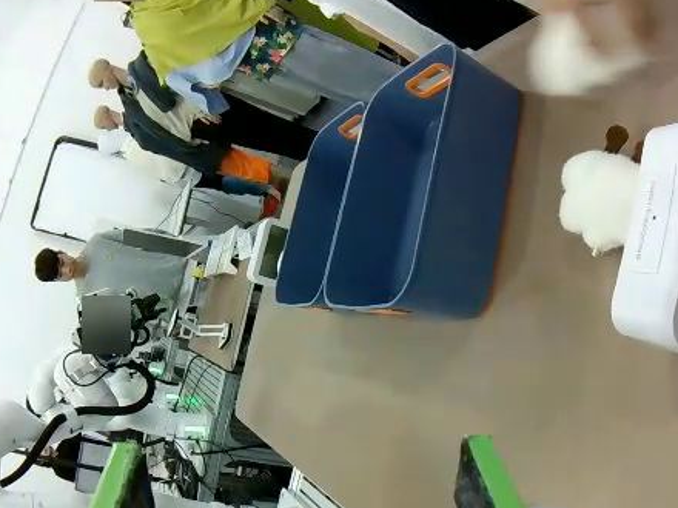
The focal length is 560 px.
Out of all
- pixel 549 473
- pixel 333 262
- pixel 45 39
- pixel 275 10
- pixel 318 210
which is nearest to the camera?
pixel 549 473

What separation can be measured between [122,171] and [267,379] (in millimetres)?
4288

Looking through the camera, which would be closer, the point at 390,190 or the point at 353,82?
the point at 390,190

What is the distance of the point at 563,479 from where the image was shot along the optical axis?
0.374 meters

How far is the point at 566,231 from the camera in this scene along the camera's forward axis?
45.6 centimetres

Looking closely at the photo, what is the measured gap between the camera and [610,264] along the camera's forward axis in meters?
0.399

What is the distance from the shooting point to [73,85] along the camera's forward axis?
4279mm

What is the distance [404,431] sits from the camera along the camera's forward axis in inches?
23.13

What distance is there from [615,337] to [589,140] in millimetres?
182

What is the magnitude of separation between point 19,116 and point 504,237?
4671 millimetres

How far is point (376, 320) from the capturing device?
72.9 cm

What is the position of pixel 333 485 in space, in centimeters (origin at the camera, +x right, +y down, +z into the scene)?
(-0.8, 30.5, 69.6)

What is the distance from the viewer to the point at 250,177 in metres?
4.946

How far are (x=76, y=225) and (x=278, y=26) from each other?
3.335 m

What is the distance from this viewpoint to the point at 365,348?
2.392ft

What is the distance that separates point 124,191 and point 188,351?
2439 mm

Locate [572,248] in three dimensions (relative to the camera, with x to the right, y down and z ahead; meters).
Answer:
(0.196, -0.007, 0.443)

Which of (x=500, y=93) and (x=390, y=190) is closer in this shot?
(x=500, y=93)

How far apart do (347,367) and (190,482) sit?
1.680 metres

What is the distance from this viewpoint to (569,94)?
0.496 m

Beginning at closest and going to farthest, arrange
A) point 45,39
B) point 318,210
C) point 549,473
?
point 549,473 < point 318,210 < point 45,39

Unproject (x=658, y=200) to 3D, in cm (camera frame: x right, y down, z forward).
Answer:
(18.0, -3.3, 28.1)

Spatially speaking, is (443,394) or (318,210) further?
(318,210)
